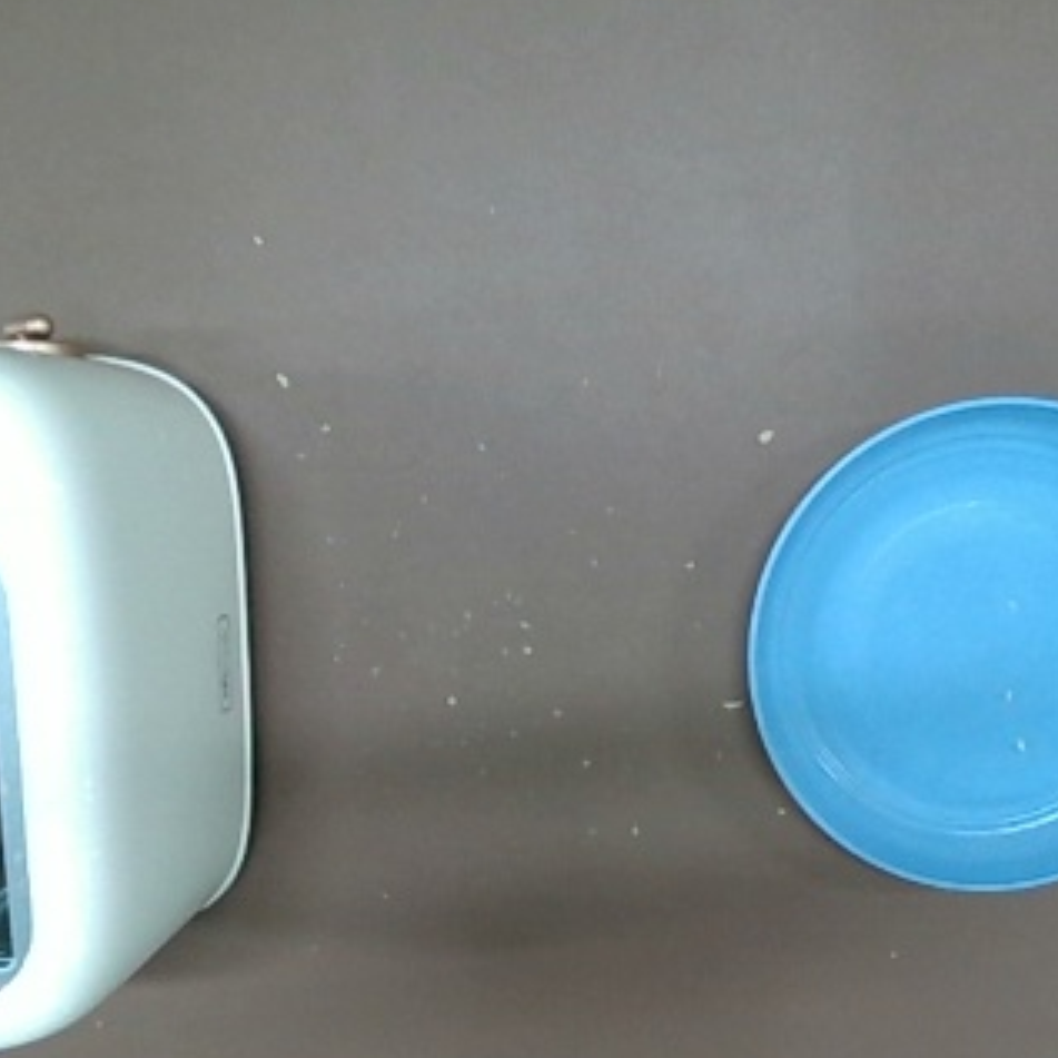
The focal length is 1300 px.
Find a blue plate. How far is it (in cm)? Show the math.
Pixel: (1002, 612)
Edge pixels: (997, 398), (997, 889)
Apparent size = 889 − 398 = 491 px
Real size ≈ 19.9 cm
Distance from the camera = focal length × real size ÷ apparent size = 1300 × 19.9 ÷ 491 = 52.7 cm
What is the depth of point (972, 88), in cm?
49.6
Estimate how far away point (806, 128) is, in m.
0.499
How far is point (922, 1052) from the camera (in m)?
0.573
